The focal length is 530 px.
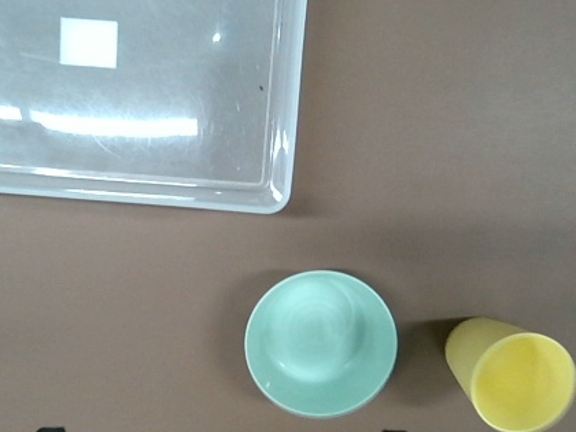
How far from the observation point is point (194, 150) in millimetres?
439

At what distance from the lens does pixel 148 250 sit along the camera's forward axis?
44.2cm

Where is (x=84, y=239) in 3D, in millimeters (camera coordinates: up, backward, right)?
(-20, -438, -172)

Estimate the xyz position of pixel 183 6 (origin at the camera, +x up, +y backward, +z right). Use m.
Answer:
(0.165, -0.430, -0.084)

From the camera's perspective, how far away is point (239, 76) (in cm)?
43.7

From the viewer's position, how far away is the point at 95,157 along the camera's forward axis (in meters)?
0.434

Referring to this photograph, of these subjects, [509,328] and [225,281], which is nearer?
[509,328]

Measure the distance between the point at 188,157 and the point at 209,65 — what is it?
7.5 cm

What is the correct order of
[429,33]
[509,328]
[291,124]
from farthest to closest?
[429,33], [509,328], [291,124]

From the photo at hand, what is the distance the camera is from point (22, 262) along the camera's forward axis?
435mm

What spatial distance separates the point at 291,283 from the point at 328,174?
9.6 centimetres

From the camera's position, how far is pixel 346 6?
43.8 cm

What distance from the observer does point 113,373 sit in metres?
0.448

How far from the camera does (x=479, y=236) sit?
461 millimetres

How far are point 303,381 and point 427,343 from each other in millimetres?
113

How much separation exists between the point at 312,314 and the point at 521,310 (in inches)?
7.22

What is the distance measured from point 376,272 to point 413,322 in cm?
5.6

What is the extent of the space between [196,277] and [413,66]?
24.8cm

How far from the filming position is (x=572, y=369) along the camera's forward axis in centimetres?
38.3

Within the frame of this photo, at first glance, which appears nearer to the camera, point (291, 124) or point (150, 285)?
point (291, 124)

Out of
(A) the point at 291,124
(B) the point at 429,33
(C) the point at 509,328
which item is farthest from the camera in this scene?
(B) the point at 429,33

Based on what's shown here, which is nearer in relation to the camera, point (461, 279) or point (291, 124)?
point (291, 124)

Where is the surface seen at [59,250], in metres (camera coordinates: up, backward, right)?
(-0.029, -0.437, -0.193)
